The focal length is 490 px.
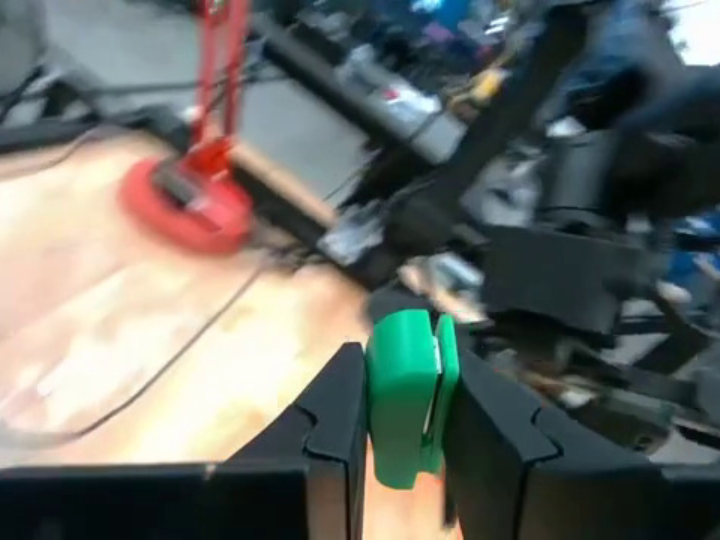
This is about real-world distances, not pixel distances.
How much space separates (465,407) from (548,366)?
6.57 inches

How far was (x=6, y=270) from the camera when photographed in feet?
1.17

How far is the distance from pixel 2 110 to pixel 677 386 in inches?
88.72

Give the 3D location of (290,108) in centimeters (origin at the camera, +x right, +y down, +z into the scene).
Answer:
(-52.2, -120.6, 363.5)

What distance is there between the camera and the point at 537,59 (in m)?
0.49

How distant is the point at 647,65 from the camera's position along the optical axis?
24.3cm

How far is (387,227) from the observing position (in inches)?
25.10

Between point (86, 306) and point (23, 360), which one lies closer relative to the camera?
point (23, 360)

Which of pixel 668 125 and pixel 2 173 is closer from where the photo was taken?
pixel 668 125

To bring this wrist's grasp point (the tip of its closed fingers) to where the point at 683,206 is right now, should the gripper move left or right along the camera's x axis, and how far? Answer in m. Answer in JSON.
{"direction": "right", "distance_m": 0.133}

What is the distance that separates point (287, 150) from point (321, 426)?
3.15m

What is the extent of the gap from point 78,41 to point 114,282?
301.0 centimetres

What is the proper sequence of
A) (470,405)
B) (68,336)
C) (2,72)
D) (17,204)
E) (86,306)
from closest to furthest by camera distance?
(470,405) < (68,336) < (86,306) < (17,204) < (2,72)

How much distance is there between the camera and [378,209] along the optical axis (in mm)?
745

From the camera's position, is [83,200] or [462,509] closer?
[462,509]

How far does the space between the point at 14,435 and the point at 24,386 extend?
0.04 m

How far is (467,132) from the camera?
0.56 metres

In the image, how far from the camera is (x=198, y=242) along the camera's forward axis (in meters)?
0.49

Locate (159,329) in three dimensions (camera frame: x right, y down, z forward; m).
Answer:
(-0.166, 0.049, 0.399)

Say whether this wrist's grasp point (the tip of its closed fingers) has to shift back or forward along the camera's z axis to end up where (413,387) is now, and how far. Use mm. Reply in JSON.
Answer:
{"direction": "back", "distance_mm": 23}

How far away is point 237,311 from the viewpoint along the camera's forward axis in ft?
1.55

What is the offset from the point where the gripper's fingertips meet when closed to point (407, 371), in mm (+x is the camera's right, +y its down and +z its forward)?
(0, -2, -24)

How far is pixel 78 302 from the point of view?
1.222ft

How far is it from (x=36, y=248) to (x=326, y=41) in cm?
69.3

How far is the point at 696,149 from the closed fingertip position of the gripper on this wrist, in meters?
0.17

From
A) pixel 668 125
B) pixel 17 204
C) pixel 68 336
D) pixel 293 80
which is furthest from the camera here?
pixel 293 80

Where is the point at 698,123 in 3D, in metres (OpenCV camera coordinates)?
(0.132, -0.057, 0.190)
